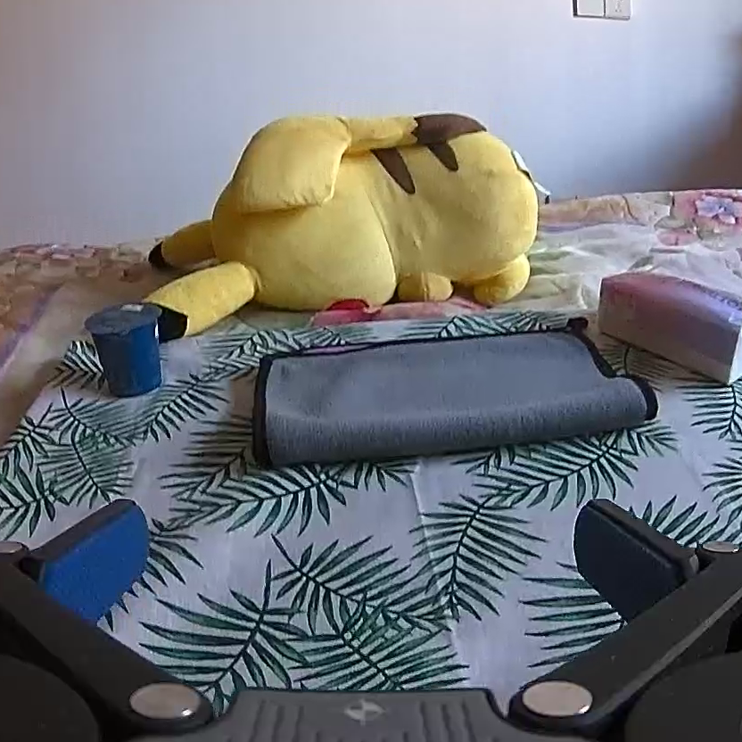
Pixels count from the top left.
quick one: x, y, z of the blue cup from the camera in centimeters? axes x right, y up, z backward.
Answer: (-19.6, 0.2, -52.2)
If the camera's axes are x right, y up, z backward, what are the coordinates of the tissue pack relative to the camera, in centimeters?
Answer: (27.4, 2.5, -52.7)
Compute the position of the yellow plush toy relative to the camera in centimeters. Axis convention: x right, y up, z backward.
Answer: (2.0, 15.0, -72.7)
